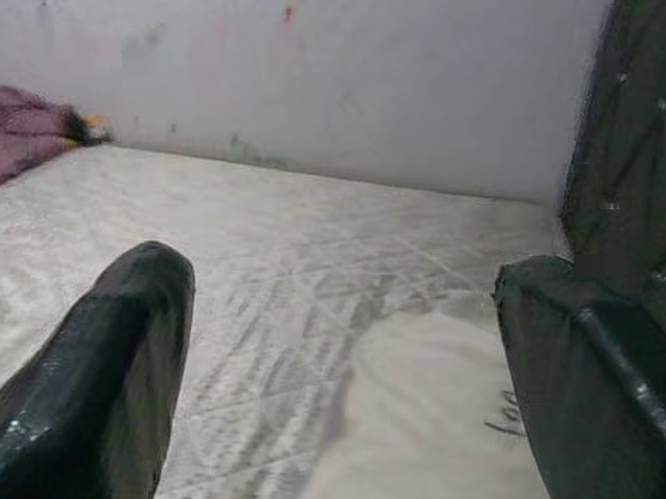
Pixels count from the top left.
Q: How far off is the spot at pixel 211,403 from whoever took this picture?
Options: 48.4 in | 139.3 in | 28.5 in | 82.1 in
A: 28.5 in
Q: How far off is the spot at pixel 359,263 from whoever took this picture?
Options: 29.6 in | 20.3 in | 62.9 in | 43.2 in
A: 43.2 in
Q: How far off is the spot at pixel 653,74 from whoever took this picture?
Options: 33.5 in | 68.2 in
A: 33.5 in
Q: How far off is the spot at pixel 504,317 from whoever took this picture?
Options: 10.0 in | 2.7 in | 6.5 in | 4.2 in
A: 4.2 in
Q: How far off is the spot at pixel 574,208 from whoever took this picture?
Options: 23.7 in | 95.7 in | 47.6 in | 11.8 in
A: 47.6 in
